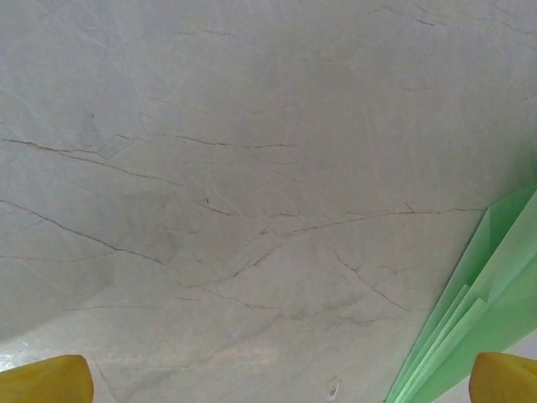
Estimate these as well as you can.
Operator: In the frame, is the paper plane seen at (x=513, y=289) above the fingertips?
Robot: yes
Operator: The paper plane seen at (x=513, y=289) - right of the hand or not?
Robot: yes
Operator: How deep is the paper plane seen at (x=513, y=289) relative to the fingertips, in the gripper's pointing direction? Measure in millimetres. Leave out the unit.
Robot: 95
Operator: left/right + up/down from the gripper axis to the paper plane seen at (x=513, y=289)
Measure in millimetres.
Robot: right by 124, down by 41
